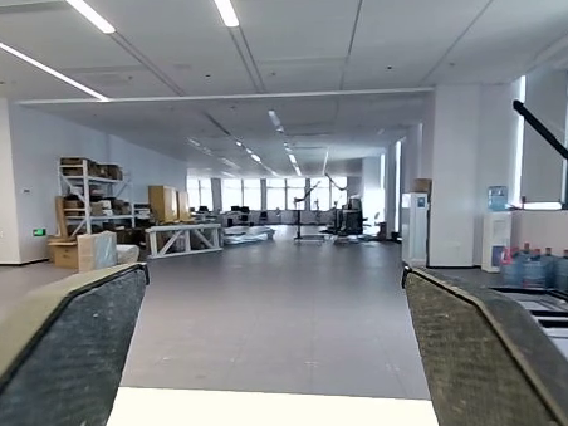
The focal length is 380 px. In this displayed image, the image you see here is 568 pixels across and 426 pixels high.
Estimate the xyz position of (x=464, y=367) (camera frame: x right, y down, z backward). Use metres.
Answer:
(0.034, 0.029, -0.069)

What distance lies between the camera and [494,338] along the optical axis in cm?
6.1

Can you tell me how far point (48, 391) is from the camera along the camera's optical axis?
58 mm

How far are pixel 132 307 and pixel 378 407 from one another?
44.1cm

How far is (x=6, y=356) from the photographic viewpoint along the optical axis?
0.054 metres

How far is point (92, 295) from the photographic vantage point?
72mm

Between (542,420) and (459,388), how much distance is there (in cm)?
2.2

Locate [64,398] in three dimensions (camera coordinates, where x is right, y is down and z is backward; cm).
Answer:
(-3.7, 3.1, -6.2)

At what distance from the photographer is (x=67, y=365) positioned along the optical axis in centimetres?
6.3

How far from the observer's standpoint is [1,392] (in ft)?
0.162

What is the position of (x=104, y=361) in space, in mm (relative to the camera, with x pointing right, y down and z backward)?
(-36, 30, -76)

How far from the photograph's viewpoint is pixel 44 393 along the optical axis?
2.27 inches

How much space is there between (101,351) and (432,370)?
7.0cm

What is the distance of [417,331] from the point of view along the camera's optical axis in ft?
0.300

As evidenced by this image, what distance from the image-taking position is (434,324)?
0.082 m
